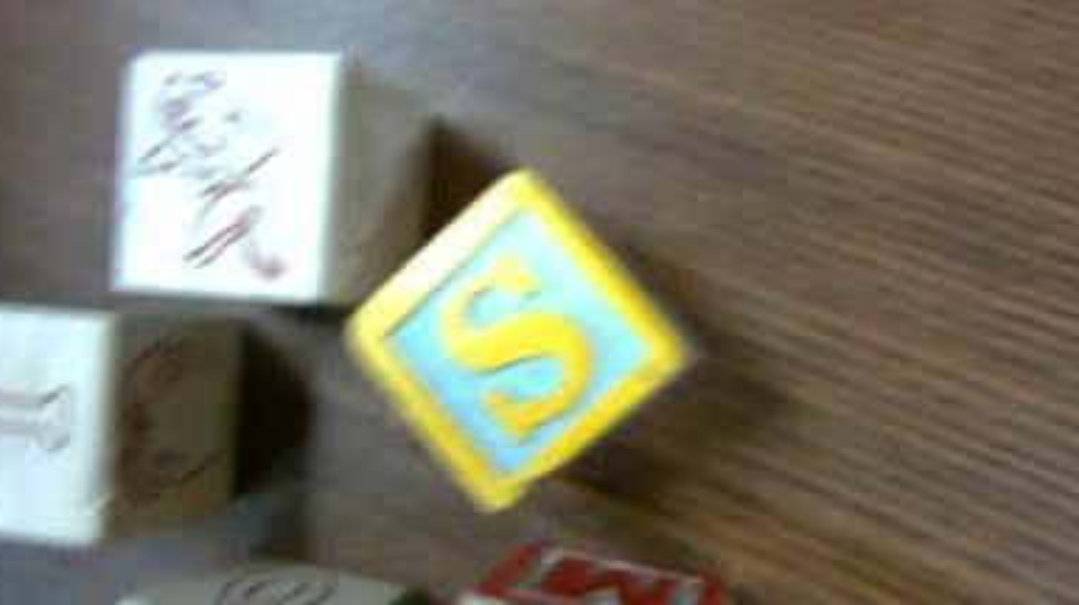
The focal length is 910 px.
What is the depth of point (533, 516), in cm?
13.7
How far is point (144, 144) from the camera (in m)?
0.12
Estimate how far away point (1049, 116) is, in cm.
12.4
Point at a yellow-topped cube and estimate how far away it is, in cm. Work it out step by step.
Location: (511, 340)
Edge pixels: (412, 426), (613, 256)
Span in the image = √((613 − 412)² + (426 − 256)²) = 263 px
Real span ≈ 3.1 cm
Depth = focal length × real span ÷ span in the image = 910 × 3.1 ÷ 263 = 10.7 cm
